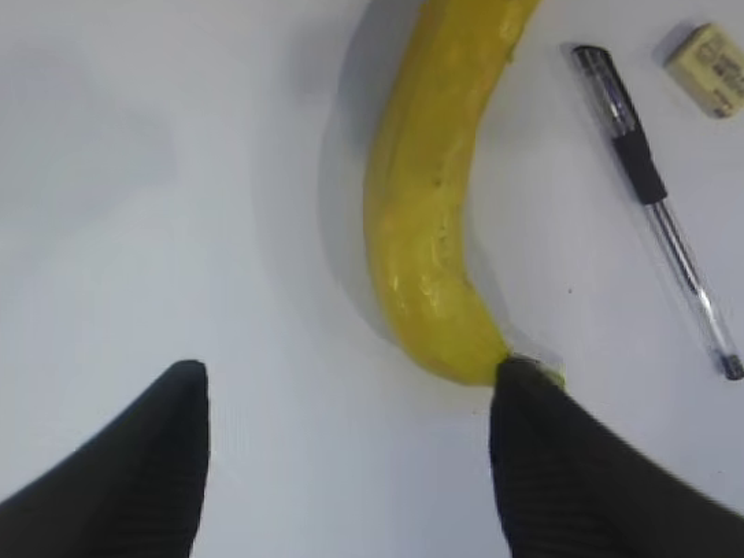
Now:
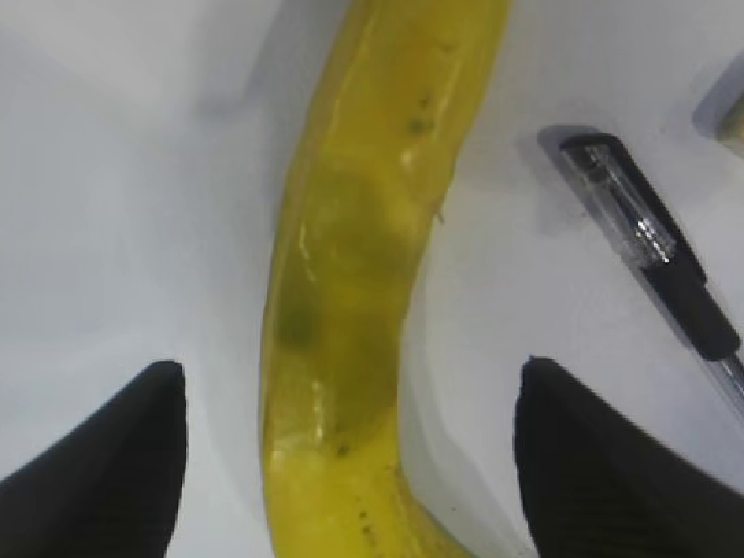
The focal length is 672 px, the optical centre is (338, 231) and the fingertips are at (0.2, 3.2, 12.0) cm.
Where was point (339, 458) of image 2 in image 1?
[435, 187]
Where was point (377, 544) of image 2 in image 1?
[446, 252]
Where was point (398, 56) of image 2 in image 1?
out of view
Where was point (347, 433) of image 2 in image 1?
[442, 171]
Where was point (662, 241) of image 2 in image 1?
[627, 121]
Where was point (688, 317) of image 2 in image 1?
[635, 174]
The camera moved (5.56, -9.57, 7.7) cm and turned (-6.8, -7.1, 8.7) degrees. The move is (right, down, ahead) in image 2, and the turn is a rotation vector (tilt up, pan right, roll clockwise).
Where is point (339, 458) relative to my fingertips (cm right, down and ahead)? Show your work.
Match in image 1: (435, 187)
Lens distortion: small
With the camera's turn undone = (435, 187) rotated by (6.8, 7.1, -8.7) degrees = (510, 83)
Parallax in y = 83 − 458 = -375 px
Pixels from centre = 83 − 231 = -148 px
Depth = (focal length × move down − pixels from centre × move ahead) / parallax = (672 × (-9.57) − (-148) × 7.7) / (-375) = (-6431.04 − (-1139.6)) / (-375) = -5291.44 / (-375) = 14.1 cm
Right of the camera = (x − centre x) × depth / focal length = (339 − 338) × 14.1 / 672 = 0.0 cm
Down from the camera = (y − centre y) × depth / focal length = (458 − 231) × 14.1 / 672 = 4.8 cm
From the fingertips = (right, down, depth) − fingertips = (0.0, 4.8, 14.1) − (0.2, 3.2, 12.0) = (-0.2, 1.6, 2.1) cm
Between the fingers? no
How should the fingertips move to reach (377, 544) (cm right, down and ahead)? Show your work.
Match in image 1: (446, 252)
Lens distortion: small
With the camera's turn undone = (446, 252) rotated by (6.8, 7.1, -8.7) degrees = (530, 148)
Parallax in y = 148 − 544 = -396 px
Pixels from centre = 148 − 231 = -83 px
Depth = (focal length × move down − pixels from centre × move ahead) / parallax = (672 × (-9.57) − (-83) × 7.7) / (-396) = (-6431.04 − (-639.1)) / (-396) = -5791.94 / (-396) = 14.6 cm
Right of the camera = (x − centre x) × depth / focal length = (377 − 338) × 14.6 / 672 = 0.8 cm
Down from the camera = (y − centre y) × depth / focal length = (544 − 231) × 14.6 / 672 = 6.8 cm
From the fingertips = (right, down, depth) − fingertips = (0.8, 6.8, 14.6) − (0.2, 3.2, 12.0) = (0.6, 3.6, 2.6) cm
Between the fingers? no
